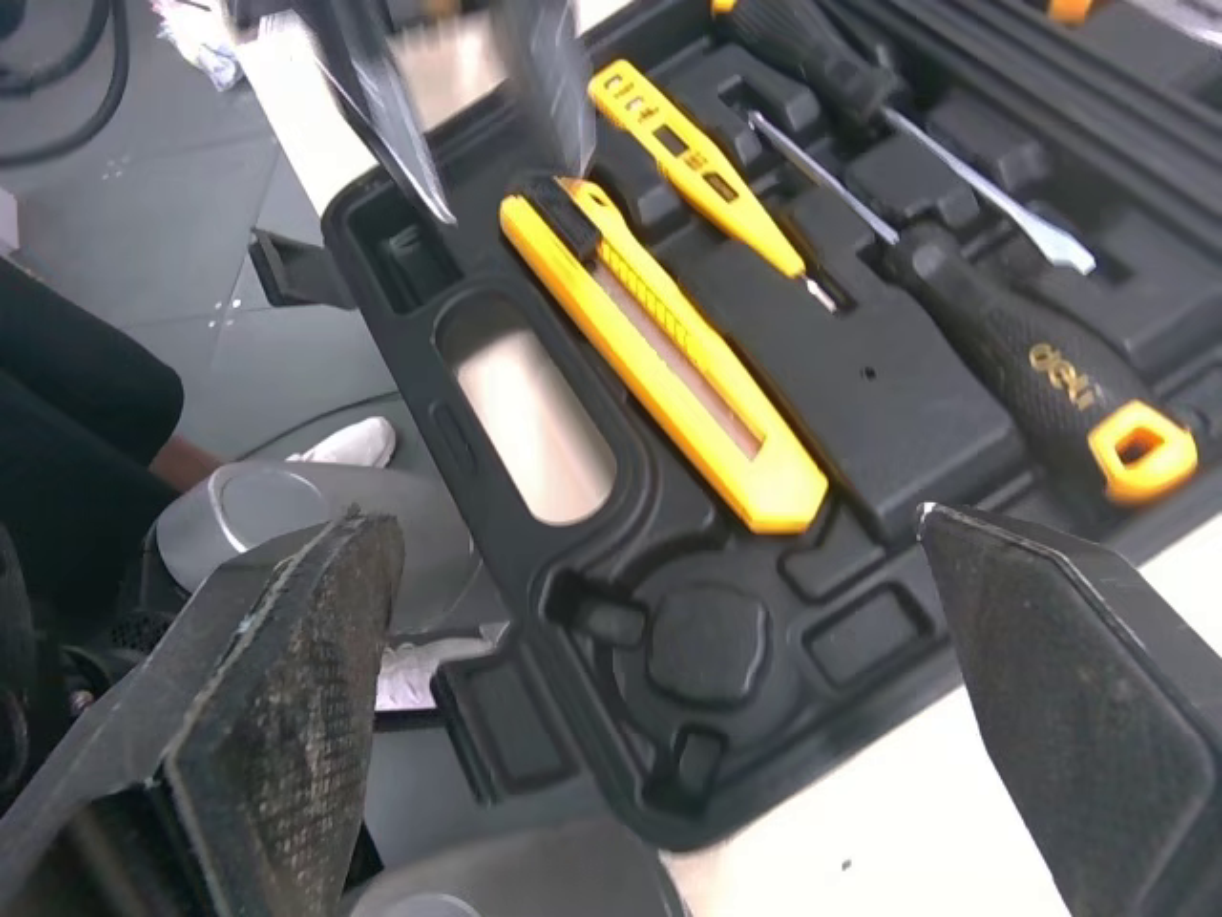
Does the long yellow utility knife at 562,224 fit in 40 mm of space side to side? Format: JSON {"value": true}
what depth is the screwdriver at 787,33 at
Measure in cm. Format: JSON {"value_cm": 23.6}
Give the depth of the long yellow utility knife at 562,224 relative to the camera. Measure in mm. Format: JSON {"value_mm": 223}
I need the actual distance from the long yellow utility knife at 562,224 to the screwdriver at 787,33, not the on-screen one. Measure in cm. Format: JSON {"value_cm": 9.7}
